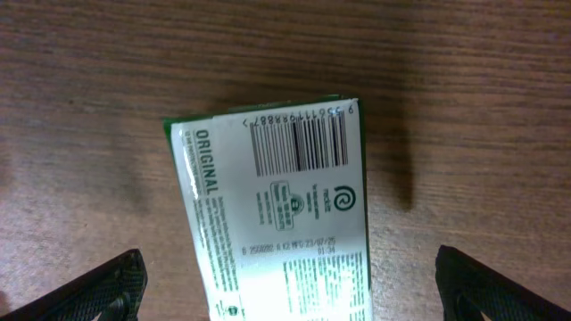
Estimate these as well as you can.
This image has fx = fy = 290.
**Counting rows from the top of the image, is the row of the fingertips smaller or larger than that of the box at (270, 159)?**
Larger

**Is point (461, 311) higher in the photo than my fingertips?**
Nope

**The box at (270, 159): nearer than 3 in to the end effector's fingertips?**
Yep

